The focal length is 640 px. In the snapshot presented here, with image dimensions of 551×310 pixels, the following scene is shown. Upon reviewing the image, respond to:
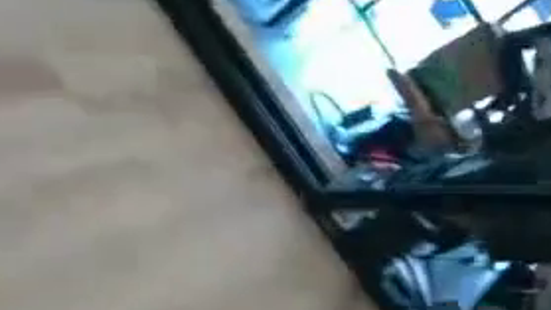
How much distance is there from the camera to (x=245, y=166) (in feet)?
2.040

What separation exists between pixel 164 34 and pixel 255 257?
247 mm

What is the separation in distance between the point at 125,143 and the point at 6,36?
9.9 cm

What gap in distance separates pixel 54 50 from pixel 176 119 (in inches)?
4.32

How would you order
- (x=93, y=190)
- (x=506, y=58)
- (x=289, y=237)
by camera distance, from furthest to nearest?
(x=289, y=237), (x=93, y=190), (x=506, y=58)

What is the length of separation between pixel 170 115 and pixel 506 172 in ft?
1.108

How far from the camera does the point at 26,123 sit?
0.438 metres

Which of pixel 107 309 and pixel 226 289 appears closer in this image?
pixel 107 309

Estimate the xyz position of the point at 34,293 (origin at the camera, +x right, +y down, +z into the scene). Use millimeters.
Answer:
(-122, 73, 359)

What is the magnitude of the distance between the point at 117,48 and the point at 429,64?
1.838 metres

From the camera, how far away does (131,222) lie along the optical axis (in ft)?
1.478

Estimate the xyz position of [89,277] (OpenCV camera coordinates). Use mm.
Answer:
(-104, 72, 394)

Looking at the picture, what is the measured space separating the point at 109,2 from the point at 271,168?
0.668 feet

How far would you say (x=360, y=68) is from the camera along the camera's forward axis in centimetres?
362.3

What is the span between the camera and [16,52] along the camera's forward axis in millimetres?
475

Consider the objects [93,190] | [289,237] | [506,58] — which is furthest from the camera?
[289,237]

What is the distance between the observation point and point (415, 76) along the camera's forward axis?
7.444ft

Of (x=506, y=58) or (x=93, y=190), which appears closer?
(x=506, y=58)

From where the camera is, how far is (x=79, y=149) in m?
0.461

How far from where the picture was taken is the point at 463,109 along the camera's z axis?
222.3 cm

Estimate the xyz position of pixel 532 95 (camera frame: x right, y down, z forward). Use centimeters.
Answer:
(14.2, -3.4, 34.1)

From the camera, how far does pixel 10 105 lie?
0.438 m
